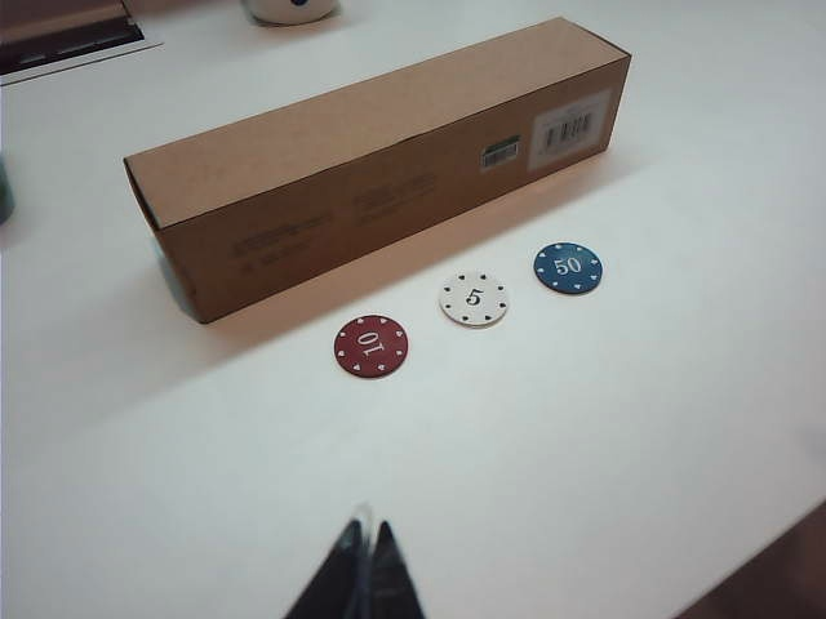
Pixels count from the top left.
The red chip @ x=369, y=346, the blue chip @ x=568, y=270: which is nearer to the fingertips? Answer in a sentence.
It's the red chip.
how far is the white chip @ x=473, y=299 off the gripper centerline, left or right? A rough figure will do. Answer in a sentence.
That's 0.03 meters to the right.
Let me know the depth of the box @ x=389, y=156. A rough figure will do. Tell me briefly.
Around 0.30 meters.
